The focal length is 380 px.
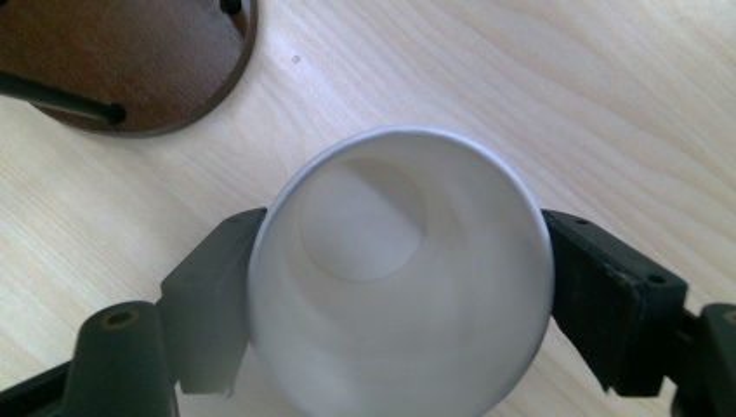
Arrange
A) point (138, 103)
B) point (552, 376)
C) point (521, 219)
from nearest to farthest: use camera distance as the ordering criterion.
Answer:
1. point (521, 219)
2. point (138, 103)
3. point (552, 376)

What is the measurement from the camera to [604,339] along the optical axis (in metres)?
0.070

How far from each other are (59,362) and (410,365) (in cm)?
16.1

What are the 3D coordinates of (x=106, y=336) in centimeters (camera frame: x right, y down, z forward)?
(-4.0, 2.0, 5.7)

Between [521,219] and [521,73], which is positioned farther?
[521,73]

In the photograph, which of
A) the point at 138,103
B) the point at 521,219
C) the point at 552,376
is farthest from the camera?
the point at 552,376

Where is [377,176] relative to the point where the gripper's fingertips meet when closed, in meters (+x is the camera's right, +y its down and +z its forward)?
(-0.005, -0.020, 0.044)

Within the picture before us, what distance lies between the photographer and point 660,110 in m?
0.171

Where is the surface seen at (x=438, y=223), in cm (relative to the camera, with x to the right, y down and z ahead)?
(2.6, 0.6, 13.8)

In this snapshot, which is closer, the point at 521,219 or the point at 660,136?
the point at 521,219

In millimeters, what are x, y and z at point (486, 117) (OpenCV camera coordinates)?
(53, -40, 168)

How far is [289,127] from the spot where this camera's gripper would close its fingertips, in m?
0.079

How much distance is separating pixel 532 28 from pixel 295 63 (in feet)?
0.348

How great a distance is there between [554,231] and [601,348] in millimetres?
25

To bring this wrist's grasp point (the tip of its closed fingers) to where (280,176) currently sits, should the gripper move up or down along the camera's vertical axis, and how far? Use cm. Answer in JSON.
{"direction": "up", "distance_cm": 2.0}

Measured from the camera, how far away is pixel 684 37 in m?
0.170

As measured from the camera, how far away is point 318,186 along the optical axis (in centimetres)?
15.8

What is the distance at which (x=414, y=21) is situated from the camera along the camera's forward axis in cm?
16.5

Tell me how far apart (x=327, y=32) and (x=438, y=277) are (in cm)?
11.4

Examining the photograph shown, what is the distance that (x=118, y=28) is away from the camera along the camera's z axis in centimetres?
14.9

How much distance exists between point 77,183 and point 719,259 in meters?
0.289

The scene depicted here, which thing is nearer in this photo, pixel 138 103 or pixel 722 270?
pixel 138 103

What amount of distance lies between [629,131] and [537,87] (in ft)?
0.155

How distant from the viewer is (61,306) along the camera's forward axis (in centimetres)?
16.1

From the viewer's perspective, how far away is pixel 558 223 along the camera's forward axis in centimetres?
8.7

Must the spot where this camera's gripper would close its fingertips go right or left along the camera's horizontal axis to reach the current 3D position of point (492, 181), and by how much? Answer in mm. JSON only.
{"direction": "right", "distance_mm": 20}

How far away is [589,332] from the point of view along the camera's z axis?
75 millimetres
